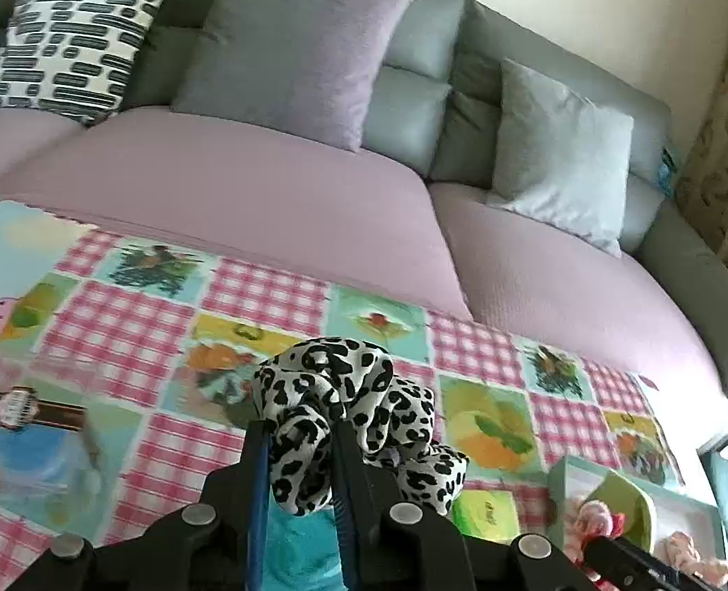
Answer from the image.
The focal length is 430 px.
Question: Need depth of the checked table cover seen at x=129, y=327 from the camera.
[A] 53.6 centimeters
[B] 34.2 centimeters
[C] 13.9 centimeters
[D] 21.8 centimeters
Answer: B

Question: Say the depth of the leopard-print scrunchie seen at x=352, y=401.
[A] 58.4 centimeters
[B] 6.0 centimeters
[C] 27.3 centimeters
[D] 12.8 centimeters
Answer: D

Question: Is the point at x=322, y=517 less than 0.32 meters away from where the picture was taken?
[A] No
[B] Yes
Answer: B

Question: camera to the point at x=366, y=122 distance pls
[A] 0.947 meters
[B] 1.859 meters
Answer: A

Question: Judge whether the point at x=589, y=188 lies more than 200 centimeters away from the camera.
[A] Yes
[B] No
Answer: B

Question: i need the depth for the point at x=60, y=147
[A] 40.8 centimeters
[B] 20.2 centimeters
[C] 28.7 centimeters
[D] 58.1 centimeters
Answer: D

